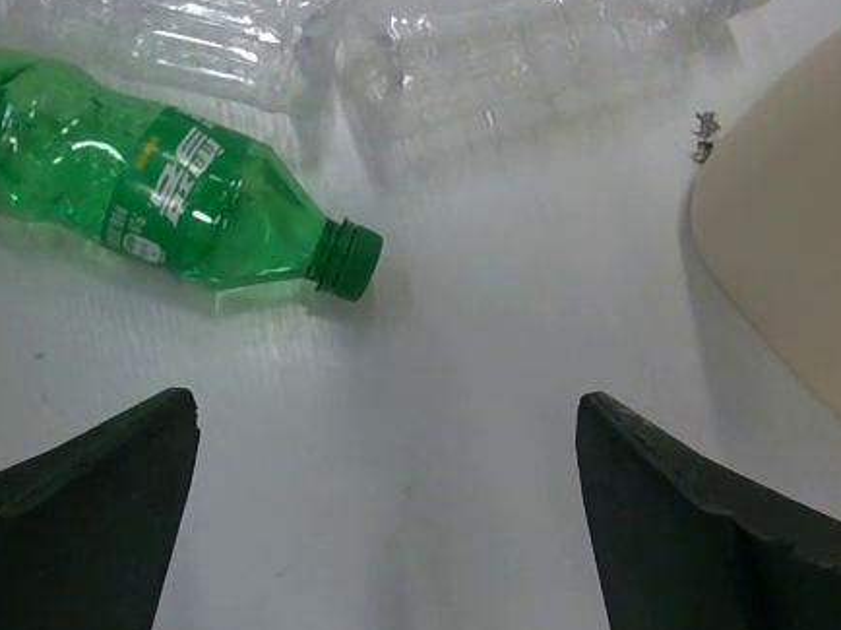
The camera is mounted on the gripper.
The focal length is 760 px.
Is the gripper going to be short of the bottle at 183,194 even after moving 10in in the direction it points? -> No
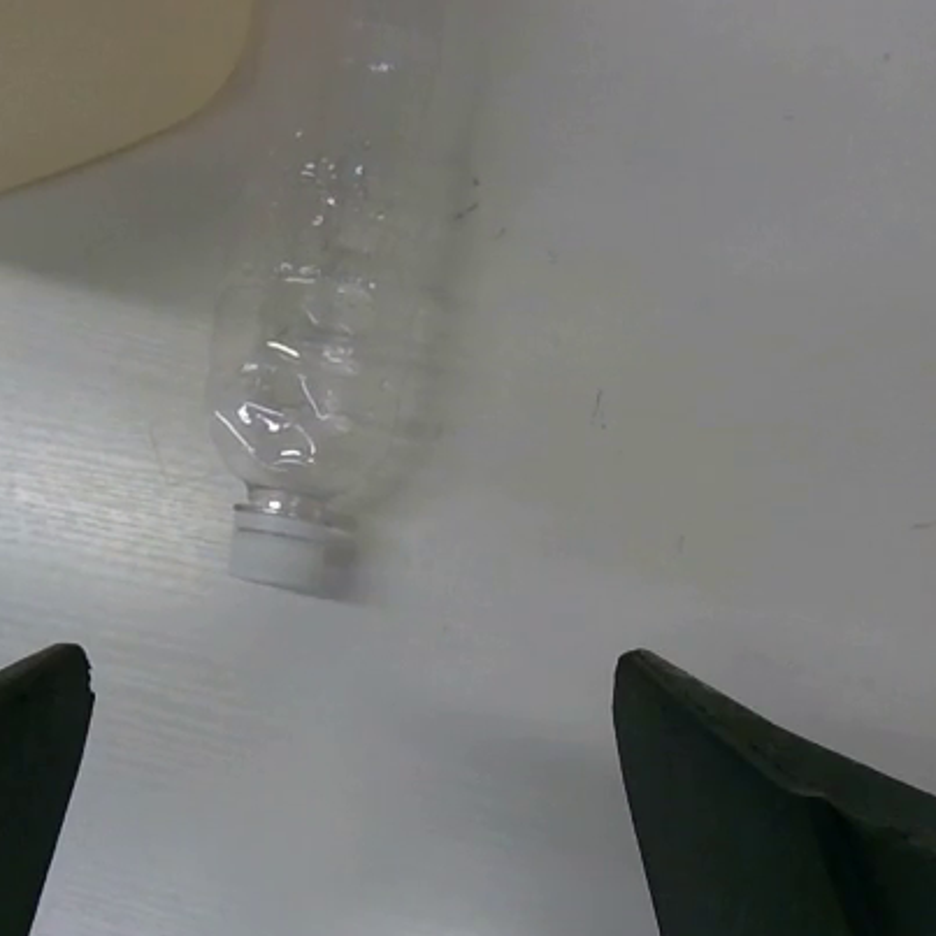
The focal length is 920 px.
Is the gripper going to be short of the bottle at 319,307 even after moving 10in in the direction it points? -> No
